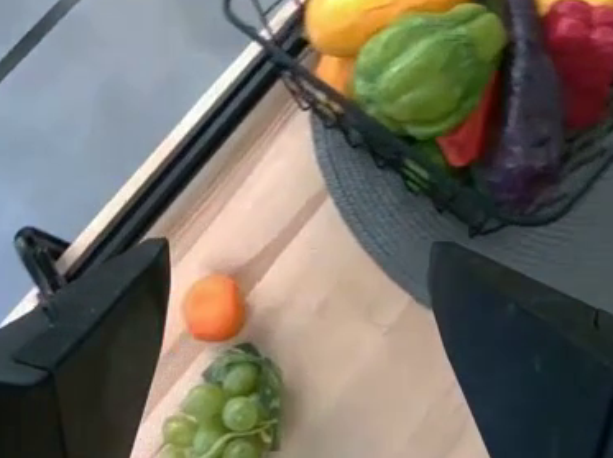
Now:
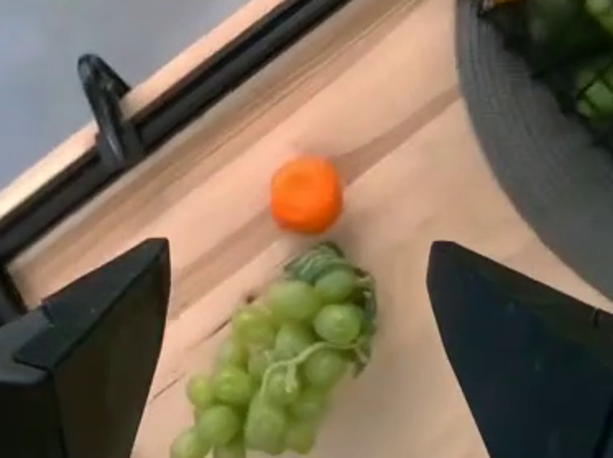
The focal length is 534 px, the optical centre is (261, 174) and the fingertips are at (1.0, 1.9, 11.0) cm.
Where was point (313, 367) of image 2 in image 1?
out of view
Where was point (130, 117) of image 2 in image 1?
[64, 272]
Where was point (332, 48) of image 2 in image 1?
[221, 178]
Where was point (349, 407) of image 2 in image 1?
out of view
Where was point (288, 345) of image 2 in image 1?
[203, 442]
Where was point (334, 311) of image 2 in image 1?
[235, 403]
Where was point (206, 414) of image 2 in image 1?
out of view
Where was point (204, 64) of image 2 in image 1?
[119, 214]
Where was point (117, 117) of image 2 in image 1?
[52, 276]
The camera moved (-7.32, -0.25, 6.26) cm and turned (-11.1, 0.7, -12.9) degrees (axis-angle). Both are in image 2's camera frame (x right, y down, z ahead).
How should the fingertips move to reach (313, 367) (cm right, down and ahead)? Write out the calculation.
In image 1: out of view, so can't triangulate
Estimated depth ≈ 24.6 cm
Right of the camera = (x - centre x) · depth / focal length = (313 - 261) · 24.6 / 534 = 2.4 cm
Down from the camera = (y - centre y) · depth / focal length = (367 - 174) · 24.6 / 534 = 8.9 cm
From the fingertips = (right, down, depth) - fingertips = (2.4, 8.9, 24.6) - (1.0, 1.9, 11.0) = (1.4, 7.0, 13.6) cm
Is that point where the fingertips would close? no
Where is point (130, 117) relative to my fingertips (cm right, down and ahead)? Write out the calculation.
In image 1: (64, 272)
Lens distortion: small
Corrected for the turn = (64, 272) rotated by (11.1, -0.7, 12.9) degrees = (53, 122)
Parallax in x = 53 - 130 = -77 px
Pixels from centre = 53 - 261 = -208 px
Depth = (focal length · move right - pixels from centre · move ahead) / parallax = (534 · (-7.32) - (-208) · 6.26) / (-77) = (-3908.88 - (-1302.08)) / (-77) = -2606.8 / (-77) = 33.9 cm
Right of the camera = (x - centre x) · depth / focal length = (130 - 261) · 33.9 / 534 = -8.3 cm
Down from the camera = (y - centre y) · depth / focal length = (117 - 174) · 33.9 / 534 = -3.6 cm
From the fingertips = (right, down, depth) - fingertips = (-8.3, -3.6, 33.9) - (1.0, 1.9, 11.0) = (-9.3, -5.5, 22.9) cm
Is that point where the fingertips would close? no
